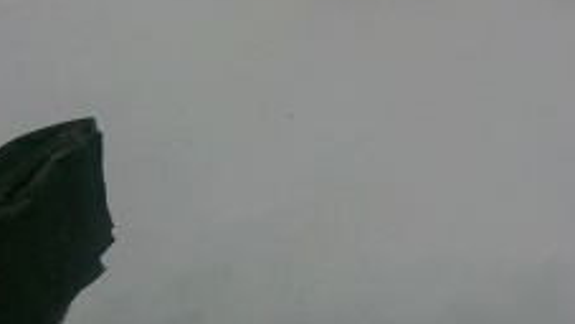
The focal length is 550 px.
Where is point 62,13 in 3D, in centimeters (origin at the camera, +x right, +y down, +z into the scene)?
(-12.0, -7.9, 29.6)

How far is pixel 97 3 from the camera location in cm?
30.3

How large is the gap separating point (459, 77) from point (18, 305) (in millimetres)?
214

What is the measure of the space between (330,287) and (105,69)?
0.504ft

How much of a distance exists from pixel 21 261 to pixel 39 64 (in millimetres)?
217

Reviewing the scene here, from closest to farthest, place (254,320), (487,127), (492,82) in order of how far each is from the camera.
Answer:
(254,320), (487,127), (492,82)

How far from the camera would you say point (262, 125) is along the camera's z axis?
226mm

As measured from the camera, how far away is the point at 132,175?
20.9 centimetres

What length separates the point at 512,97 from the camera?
0.233m

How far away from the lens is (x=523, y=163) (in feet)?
0.672

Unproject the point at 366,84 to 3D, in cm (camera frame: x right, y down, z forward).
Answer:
(3.5, -3.5, 24.3)

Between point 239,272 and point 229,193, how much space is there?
34 mm

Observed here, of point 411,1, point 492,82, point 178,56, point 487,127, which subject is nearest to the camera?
point 487,127

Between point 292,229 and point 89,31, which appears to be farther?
point 89,31

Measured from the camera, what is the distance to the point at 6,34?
0.932 ft

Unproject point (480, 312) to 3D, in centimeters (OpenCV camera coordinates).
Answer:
(5.7, 4.5, 16.3)

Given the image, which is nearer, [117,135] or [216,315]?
[216,315]

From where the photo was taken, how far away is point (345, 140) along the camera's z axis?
21.8 centimetres

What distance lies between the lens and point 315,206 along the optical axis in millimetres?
195

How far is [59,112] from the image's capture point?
9.34 inches

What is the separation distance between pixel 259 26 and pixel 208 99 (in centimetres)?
6.3

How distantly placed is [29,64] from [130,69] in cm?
4.9

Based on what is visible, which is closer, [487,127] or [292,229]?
[292,229]
